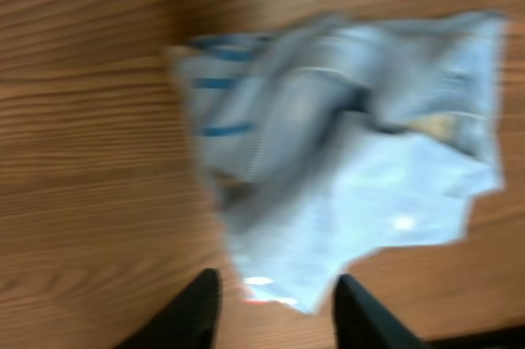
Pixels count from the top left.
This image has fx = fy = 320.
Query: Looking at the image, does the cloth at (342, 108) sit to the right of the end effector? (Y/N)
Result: Y.
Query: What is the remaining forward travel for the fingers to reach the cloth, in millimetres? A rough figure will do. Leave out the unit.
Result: 103
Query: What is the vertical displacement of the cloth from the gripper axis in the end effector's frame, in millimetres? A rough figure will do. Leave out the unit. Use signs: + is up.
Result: 26
